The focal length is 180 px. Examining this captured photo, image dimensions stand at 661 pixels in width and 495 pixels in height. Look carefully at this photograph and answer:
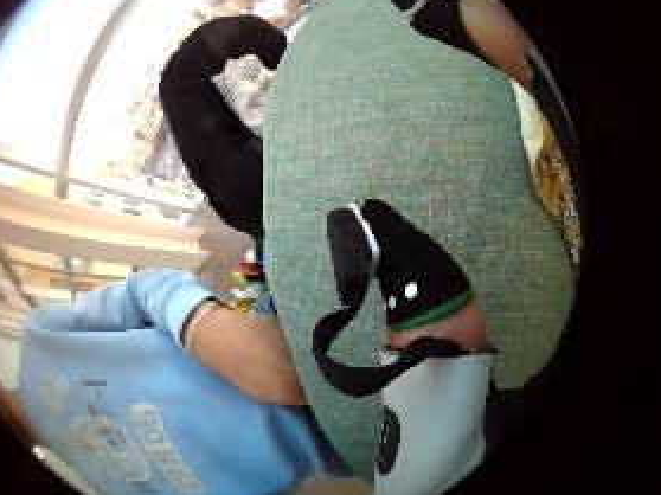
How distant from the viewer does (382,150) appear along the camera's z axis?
0.400ft

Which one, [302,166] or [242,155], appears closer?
[302,166]

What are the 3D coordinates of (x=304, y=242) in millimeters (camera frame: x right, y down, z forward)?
(-23, -4, 163)

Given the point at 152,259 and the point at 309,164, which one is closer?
the point at 309,164

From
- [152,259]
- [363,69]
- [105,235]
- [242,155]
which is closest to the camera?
[363,69]

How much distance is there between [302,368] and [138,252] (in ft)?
4.16

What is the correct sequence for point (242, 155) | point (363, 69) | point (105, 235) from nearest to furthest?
1. point (363, 69)
2. point (242, 155)
3. point (105, 235)

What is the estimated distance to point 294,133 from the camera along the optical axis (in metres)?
0.16

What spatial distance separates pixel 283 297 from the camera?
18.0cm

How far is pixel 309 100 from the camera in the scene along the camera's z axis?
0.474 ft

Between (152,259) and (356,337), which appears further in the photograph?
(152,259)

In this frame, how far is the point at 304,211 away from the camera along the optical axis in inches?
6.36

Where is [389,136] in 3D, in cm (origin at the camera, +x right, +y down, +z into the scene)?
(4.6, -7.6, 11.8)

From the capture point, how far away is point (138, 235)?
2.561 feet

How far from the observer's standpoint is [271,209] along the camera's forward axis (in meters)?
0.18

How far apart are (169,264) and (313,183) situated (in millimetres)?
1410

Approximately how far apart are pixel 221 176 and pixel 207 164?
0.170 feet

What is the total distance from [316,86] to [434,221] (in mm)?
157

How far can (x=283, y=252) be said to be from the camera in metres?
0.18

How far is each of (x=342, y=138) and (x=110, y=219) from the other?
4.599 ft

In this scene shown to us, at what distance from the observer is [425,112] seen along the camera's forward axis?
0.10m

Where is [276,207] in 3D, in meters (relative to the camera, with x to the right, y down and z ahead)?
(-0.055, -0.042, 0.180)

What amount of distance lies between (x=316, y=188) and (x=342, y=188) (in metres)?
0.03
